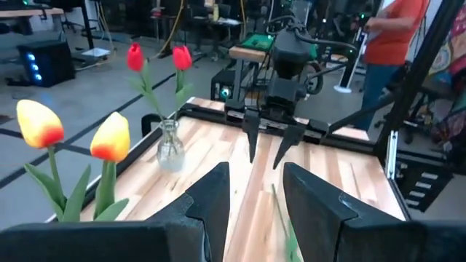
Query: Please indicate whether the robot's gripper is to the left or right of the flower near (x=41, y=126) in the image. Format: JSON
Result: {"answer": "right"}
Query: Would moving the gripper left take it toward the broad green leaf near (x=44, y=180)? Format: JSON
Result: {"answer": true}
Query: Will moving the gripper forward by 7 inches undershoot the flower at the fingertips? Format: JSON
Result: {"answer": false}
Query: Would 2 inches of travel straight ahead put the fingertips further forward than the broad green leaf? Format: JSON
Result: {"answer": false}
